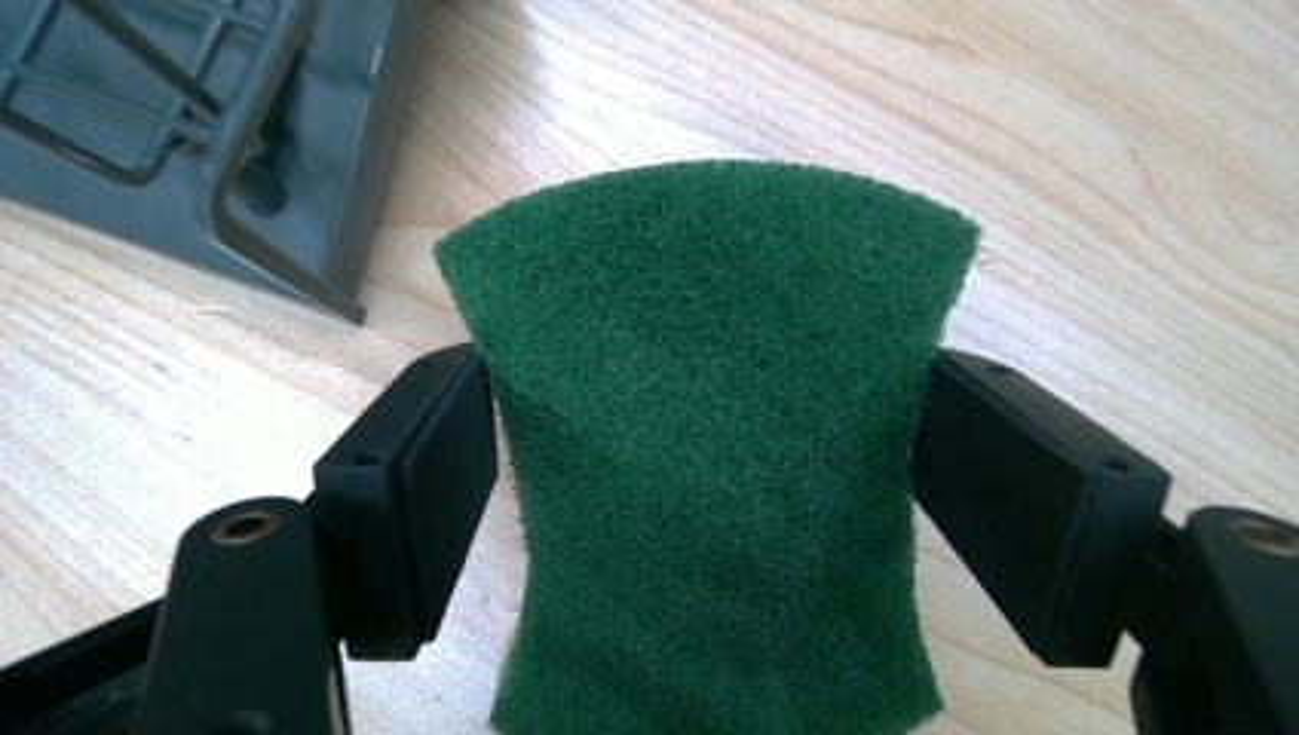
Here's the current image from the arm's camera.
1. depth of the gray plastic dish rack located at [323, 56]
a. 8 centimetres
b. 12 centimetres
b
